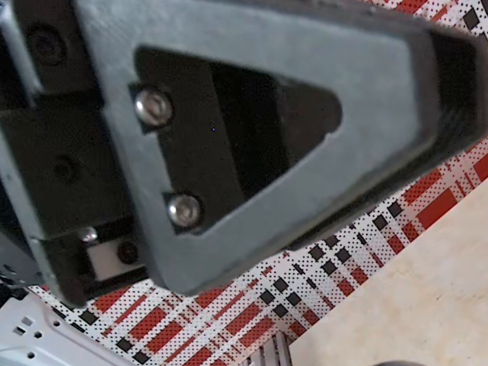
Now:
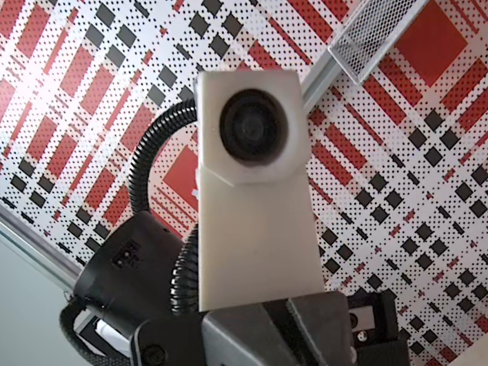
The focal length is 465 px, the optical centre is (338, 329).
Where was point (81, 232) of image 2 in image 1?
out of view
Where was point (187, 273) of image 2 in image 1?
moved
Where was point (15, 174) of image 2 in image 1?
out of view
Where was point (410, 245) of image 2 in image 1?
hidden
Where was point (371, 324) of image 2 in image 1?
moved
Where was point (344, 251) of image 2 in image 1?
hidden
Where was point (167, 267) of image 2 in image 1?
moved
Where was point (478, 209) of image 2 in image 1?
hidden
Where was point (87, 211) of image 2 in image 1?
out of view
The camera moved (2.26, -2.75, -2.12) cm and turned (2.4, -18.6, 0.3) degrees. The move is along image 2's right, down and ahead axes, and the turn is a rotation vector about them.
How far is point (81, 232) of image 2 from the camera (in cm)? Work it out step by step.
Same point in image 1: out of view, so can't triangulate
Estimated depth: about 76.9 cm
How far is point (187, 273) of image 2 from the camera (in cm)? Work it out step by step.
Same point in image 1: it moved, so can't triangulate
Estimated depth: about 18.3 cm
